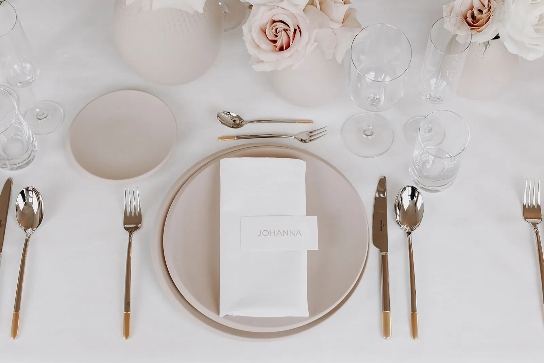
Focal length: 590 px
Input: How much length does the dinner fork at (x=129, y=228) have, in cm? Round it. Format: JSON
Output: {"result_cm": 21}
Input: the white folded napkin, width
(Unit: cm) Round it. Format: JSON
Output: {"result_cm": 11}
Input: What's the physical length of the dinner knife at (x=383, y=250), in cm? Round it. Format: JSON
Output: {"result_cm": 21}
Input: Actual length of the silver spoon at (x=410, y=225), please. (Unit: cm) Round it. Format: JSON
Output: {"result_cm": 21}
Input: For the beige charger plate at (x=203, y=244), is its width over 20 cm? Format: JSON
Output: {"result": true}
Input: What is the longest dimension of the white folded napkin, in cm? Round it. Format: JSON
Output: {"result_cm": 20}
